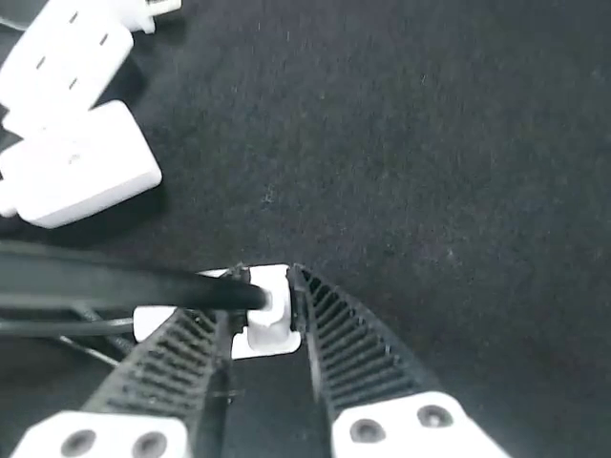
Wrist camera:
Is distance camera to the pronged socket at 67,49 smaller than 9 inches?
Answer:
yep
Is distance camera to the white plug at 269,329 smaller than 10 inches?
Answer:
yep
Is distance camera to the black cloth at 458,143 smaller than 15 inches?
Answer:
yep
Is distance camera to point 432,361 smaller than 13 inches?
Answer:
yep
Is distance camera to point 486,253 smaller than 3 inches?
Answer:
nope
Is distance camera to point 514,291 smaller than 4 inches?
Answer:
nope
